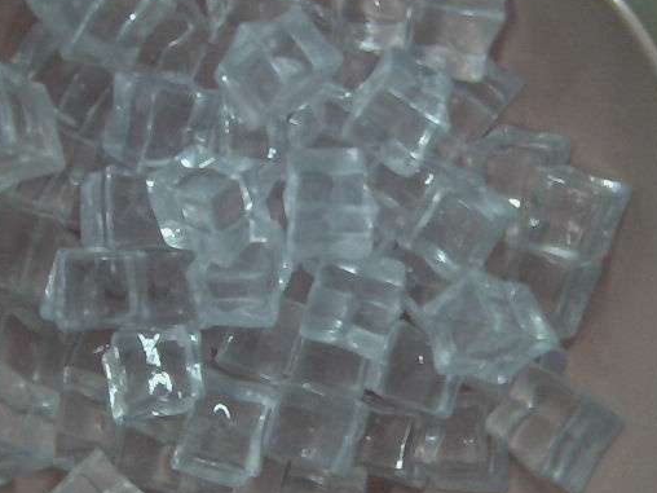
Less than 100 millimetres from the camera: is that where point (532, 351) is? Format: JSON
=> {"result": false}
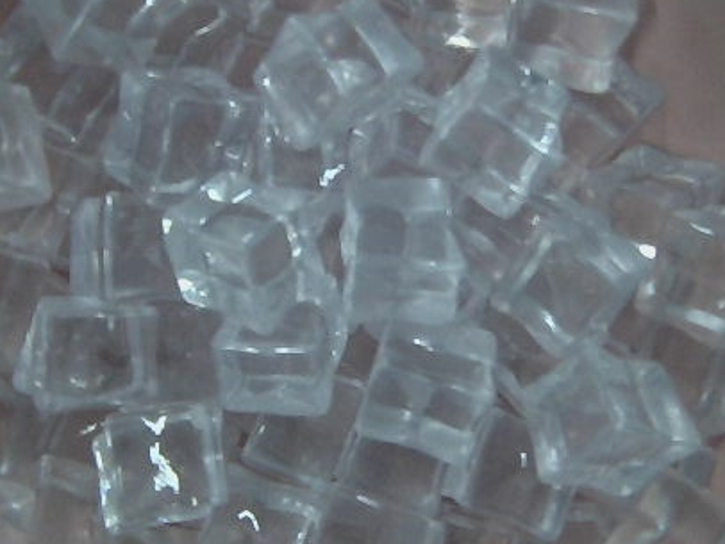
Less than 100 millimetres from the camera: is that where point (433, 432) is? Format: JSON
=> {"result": false}
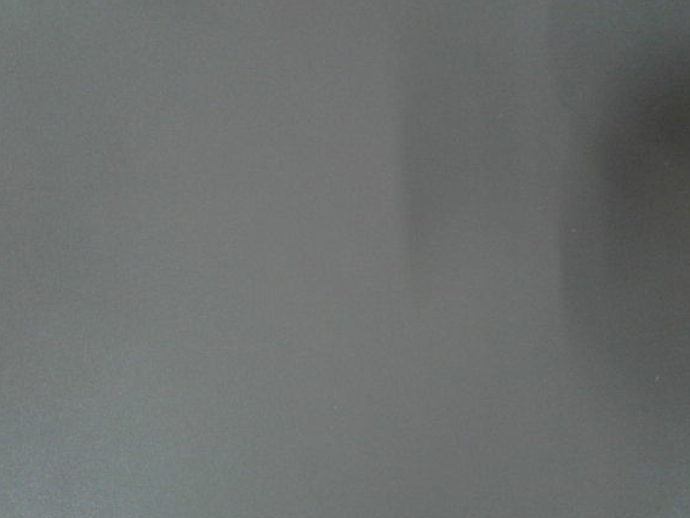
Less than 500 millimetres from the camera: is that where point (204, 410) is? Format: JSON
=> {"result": true}
